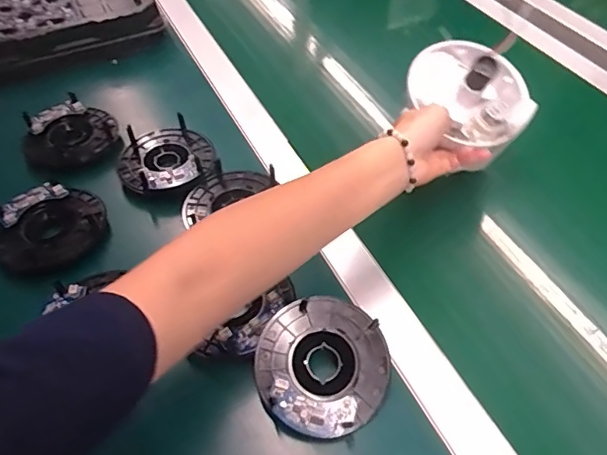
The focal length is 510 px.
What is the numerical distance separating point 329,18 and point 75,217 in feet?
3.141

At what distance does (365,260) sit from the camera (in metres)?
0.604

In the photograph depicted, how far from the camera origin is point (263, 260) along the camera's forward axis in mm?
359

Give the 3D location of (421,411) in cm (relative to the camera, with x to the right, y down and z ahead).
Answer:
(8.9, 13.9, 38.1)

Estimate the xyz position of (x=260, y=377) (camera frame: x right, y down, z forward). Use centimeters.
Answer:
(-3.3, 11.4, 38.6)

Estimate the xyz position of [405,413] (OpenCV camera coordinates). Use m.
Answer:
(0.077, 0.141, 0.383)

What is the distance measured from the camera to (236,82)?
1.151m

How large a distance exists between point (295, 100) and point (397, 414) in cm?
142.4

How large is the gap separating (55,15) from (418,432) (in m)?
0.715

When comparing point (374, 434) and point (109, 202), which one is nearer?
point (374, 434)

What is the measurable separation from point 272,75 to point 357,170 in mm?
1303

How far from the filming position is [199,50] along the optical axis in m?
1.051

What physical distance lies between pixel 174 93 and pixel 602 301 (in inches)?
24.31

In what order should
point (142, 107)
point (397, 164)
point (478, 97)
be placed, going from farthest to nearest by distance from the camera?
1. point (142, 107)
2. point (478, 97)
3. point (397, 164)

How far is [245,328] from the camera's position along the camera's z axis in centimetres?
40.5

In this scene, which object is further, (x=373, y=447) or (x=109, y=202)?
(x=109, y=202)

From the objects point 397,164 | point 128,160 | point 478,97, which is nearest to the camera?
point 397,164

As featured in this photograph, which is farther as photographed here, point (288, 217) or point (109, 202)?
point (109, 202)

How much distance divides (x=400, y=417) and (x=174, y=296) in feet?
0.638

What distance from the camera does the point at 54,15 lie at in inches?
28.17

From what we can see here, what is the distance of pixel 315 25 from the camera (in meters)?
1.317

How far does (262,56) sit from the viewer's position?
1.570 meters

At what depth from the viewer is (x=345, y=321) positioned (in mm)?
405
